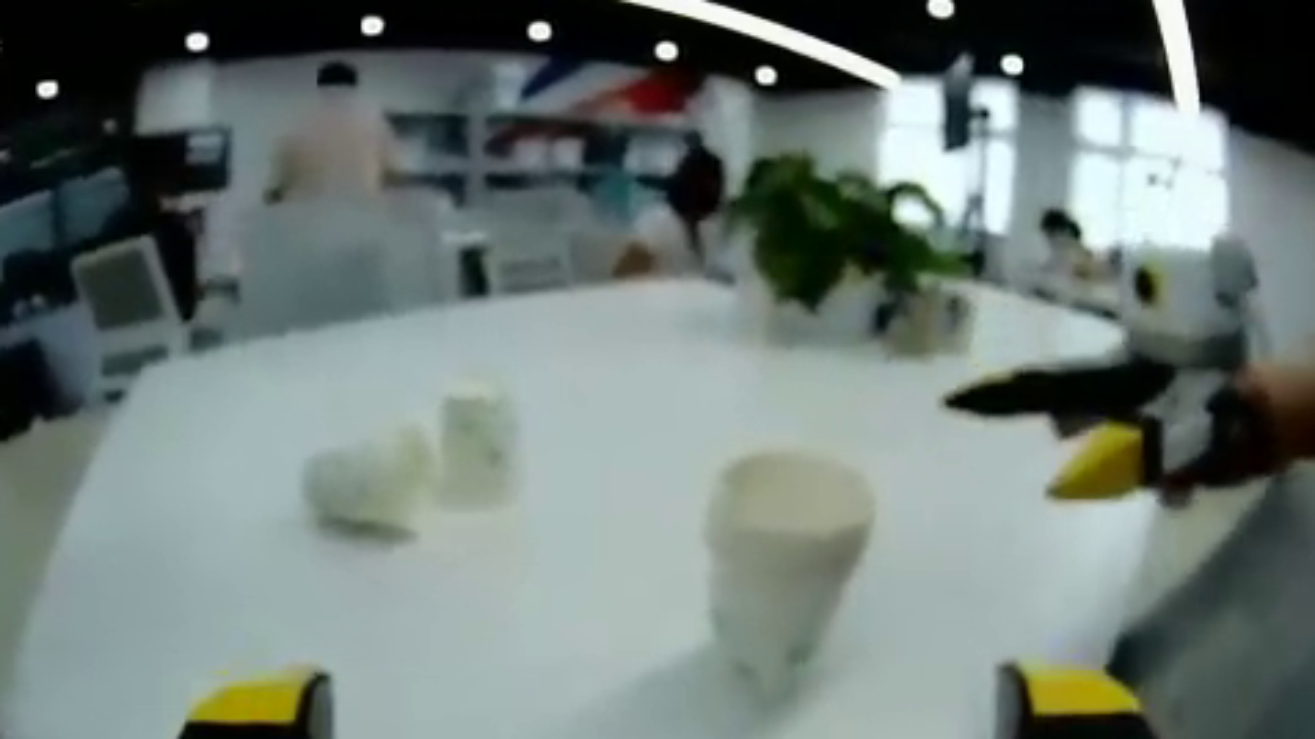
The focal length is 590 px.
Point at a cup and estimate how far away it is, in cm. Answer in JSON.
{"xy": [762, 536], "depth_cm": 22.0}
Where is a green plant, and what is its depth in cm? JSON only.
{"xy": [822, 230], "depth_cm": 79.5}
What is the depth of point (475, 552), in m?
0.372
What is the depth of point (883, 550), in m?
0.378
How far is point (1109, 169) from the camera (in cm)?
349.6
